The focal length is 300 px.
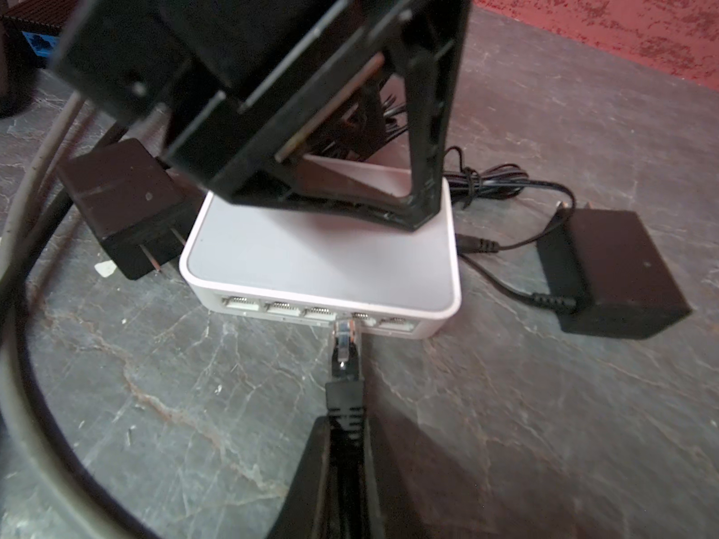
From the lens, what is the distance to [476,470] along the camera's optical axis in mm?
106

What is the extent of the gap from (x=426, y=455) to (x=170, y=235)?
0.412 feet

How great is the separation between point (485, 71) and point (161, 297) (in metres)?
0.304

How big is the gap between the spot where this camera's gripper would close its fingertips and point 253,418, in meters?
0.031

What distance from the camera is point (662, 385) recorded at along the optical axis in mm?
134

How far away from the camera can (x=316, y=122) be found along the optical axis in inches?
2.41

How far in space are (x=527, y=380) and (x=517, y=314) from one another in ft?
0.091

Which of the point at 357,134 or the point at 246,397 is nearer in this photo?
the point at 246,397

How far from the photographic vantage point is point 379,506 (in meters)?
0.063

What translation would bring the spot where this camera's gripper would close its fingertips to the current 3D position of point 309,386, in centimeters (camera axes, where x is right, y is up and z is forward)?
(-1.2, 0.8, 1.6)

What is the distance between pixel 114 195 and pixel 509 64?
0.335 m

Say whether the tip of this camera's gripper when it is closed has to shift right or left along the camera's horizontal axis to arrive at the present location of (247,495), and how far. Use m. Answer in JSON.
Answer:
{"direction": "left", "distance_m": 0.028}

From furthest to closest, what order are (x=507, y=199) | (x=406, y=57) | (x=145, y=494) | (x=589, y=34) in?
(x=589, y=34), (x=507, y=199), (x=145, y=494), (x=406, y=57)

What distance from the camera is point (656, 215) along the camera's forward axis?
19.5cm

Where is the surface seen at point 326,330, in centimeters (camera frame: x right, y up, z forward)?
(-1.4, -2.3, 12.3)

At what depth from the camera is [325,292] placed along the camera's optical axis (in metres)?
0.107

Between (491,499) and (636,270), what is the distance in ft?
0.331

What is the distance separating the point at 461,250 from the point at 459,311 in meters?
0.033

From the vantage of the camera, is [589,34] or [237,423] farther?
[589,34]

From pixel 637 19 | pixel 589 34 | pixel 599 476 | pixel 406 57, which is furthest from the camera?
pixel 589 34

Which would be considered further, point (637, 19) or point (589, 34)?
point (589, 34)

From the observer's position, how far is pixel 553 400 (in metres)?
0.123

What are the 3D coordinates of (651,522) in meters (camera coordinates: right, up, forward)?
(0.094, -0.077, 0.106)

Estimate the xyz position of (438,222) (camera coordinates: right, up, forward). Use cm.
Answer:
(3.3, 1.9, 13.0)

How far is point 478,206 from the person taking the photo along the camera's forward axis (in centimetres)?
17.7

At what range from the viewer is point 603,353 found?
138 mm

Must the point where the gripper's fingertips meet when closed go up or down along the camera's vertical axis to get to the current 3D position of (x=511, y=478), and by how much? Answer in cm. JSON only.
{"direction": "down", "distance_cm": 1.7}
